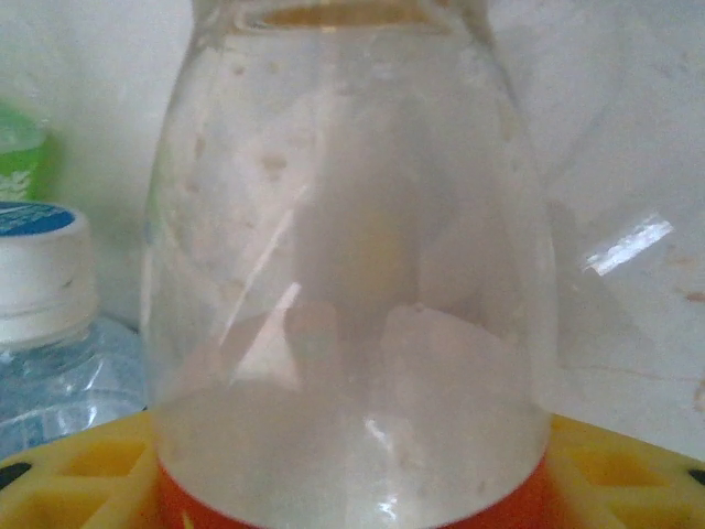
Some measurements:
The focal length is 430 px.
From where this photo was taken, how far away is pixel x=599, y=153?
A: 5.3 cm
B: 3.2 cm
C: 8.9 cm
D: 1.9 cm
C
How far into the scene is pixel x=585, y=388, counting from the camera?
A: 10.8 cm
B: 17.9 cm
A
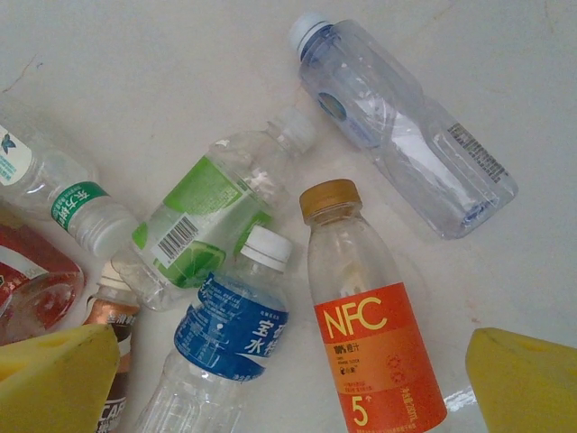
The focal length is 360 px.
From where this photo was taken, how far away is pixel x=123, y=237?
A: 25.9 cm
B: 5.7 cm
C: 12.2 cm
A
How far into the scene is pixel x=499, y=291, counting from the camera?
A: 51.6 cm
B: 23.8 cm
B
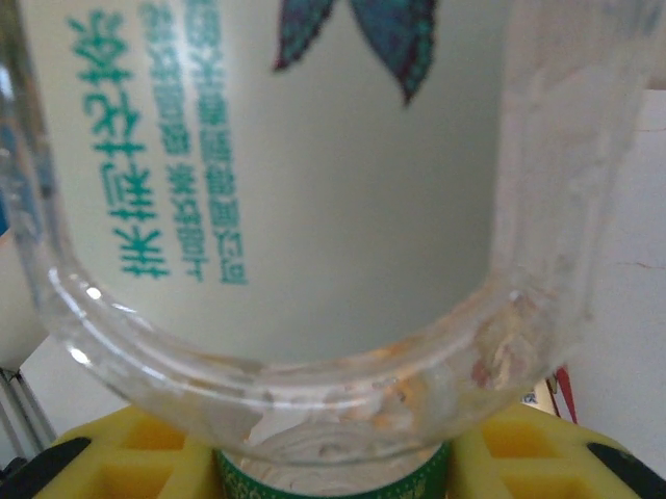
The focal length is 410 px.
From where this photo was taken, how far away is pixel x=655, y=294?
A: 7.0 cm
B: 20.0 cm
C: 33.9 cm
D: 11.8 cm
C
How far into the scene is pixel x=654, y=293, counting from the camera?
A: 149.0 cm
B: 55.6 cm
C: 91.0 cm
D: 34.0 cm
D
